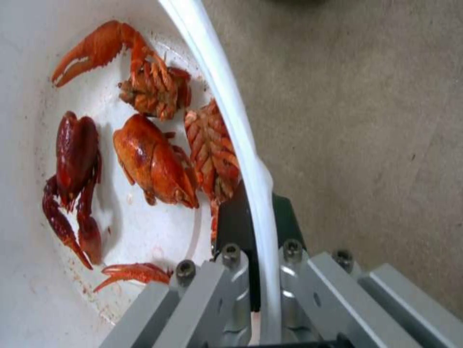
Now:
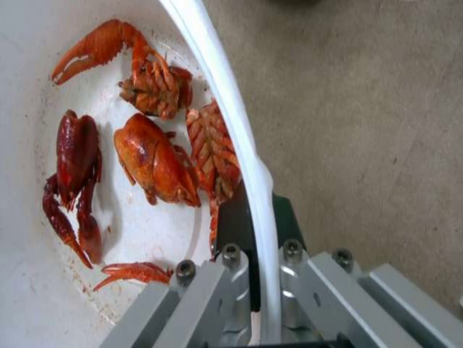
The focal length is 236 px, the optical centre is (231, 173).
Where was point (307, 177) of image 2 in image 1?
[322, 179]
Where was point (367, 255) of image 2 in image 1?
[388, 256]
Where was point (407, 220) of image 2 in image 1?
[429, 218]
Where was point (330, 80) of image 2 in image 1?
[342, 79]
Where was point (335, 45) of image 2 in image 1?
[346, 43]
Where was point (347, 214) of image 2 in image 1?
[364, 215]
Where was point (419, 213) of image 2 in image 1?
[442, 210]
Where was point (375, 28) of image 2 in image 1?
[387, 22]
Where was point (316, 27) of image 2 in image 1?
[325, 26]
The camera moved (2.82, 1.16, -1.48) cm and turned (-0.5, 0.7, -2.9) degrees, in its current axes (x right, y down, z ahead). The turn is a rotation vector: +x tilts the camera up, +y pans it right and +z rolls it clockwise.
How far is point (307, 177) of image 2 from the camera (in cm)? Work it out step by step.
Match in image 1: (322, 179)
Lens distortion: small
With the camera's turn undone = (322, 179) rotated by (0.5, -0.7, 2.9) degrees = (318, 181)
Disparity in x = 318 - 307 = 11 px
Pixels from centre = 318 - 231 = 87 px
Depth = (focal length · move right - pixels from centre · move ahead) / disparity = (236 · 2.82 - 87 · (-1.48)) / 11 = (665.52 - (-128.76)) / 11 = 794.28 / 11 = 72.2 cm
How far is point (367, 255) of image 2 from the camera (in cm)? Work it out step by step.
Match in image 1: (388, 256)
Lens distortion: small, but non-square pixels can throw off triangulation
Estimated depth ≈ 67.0 cm
